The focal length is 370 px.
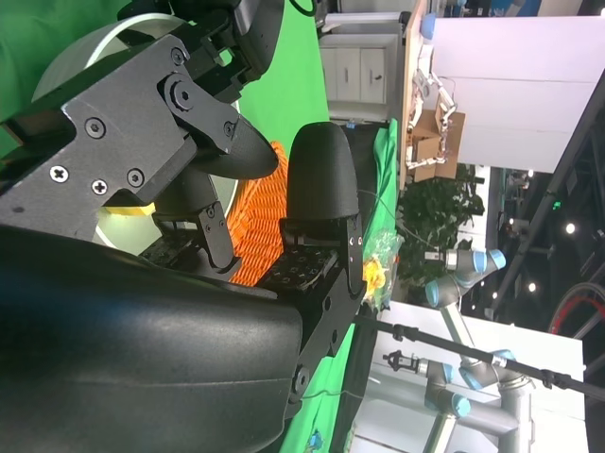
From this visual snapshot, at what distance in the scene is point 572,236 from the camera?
14.706 feet

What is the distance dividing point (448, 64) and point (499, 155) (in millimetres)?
798

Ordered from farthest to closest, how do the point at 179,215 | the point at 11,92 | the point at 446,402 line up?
1. the point at 446,402
2. the point at 11,92
3. the point at 179,215

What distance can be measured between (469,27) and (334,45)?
0.79 metres

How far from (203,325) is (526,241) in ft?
18.69

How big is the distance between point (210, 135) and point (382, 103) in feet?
7.79

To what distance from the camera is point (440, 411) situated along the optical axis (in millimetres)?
1343

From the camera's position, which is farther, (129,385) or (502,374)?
(502,374)

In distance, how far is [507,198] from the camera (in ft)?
16.19

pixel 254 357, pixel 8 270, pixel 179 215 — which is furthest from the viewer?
pixel 179 215

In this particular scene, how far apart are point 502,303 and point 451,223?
5.494ft

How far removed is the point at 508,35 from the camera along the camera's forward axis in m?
2.08

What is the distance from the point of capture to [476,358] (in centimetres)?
91.9

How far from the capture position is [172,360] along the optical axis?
7.3 centimetres

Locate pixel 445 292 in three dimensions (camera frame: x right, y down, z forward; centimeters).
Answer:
(61.9, 30.0, 164.6)

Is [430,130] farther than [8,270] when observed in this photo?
Yes

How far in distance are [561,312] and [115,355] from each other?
5.39 metres

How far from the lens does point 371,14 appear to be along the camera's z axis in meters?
2.09

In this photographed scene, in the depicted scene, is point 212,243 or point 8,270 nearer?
point 8,270

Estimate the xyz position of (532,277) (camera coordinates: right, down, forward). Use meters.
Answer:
(3.095, 0.722, 5.013)

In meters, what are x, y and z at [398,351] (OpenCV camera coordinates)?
(0.372, 0.520, 1.507)

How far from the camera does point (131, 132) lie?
99mm

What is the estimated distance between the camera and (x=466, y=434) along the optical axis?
153.3cm
